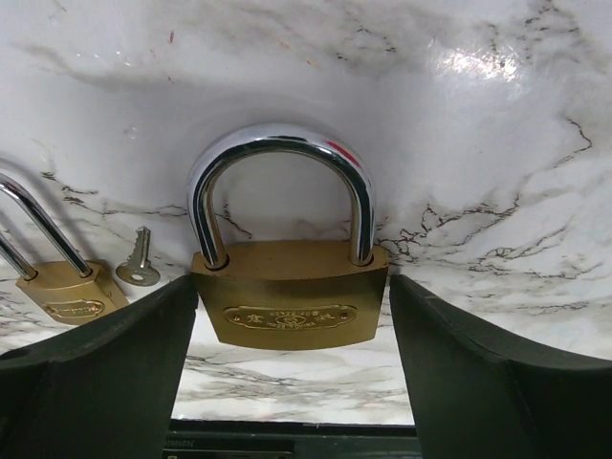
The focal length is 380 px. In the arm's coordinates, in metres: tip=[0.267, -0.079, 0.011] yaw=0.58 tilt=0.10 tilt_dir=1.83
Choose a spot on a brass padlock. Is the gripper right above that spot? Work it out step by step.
Brass padlock: pixel (281, 295)
Where the gripper would land: (292, 281)
Error right in the image ≈ -0.004 m
Error up in the image ≈ 0.012 m (measured parallel to the ground, though from here the point appears below the landing spot)
Image right, in the arm's axes = (cos(yaw), sin(yaw)) = (cos(0.58), sin(0.58)) = (0.836, 0.548)
Image up, in the arm's axes = (-sin(yaw), cos(yaw)) = (-0.548, 0.836)
Move = error right * image right + error up * image up = -0.004 * (0.836, 0.548) + 0.012 * (-0.548, 0.836) = (-0.010, 0.008) m
Target = tip + move = (0.267, -0.079) + (-0.010, 0.008) = (0.257, -0.071) m
Length of the move = sqrt((-0.010)^2 + 0.008^2) = 0.013 m
Lined up (within 0.02 m)? 0.013 < 0.02, so yes
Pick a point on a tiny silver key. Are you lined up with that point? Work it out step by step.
Tiny silver key: pixel (137, 272)
Where the gripper would land: (292, 281)
Error right in the image ≈ -0.060 m
Error up in the image ≈ 0.006 m
Image right, in the arm's axes = (cos(yaw), sin(yaw)) = (cos(0.58), sin(0.58)) = (0.836, 0.548)
Image up, in the arm's axes = (-sin(yaw), cos(yaw)) = (-0.548, 0.836)
Move = error right * image right + error up * image up = -0.060 * (0.836, 0.548) + 0.006 * (-0.548, 0.836) = (-0.053, -0.028) m
Target = tip + move = (0.267, -0.079) + (-0.053, -0.028) = (0.214, -0.107) m
Length of the move = sqrt((-0.053)^2 + (-0.028)^2) = 0.060 m
Lined up (within 0.02 m)? 0.060 >= 0.02, so no
